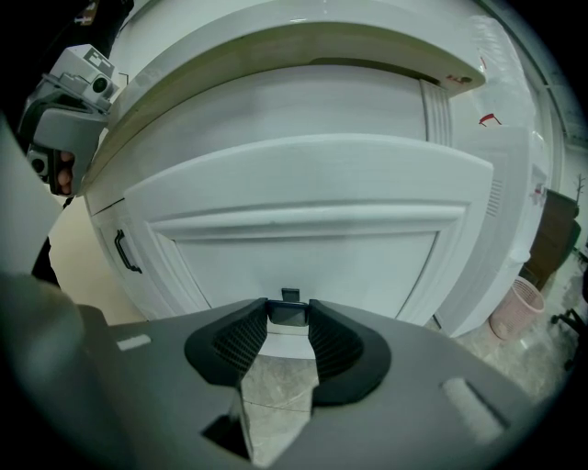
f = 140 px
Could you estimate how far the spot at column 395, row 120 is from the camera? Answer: 14.2 inches.
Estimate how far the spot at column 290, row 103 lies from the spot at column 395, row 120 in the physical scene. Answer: 15.4 inches.
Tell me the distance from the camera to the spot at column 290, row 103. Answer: 14.4 inches.
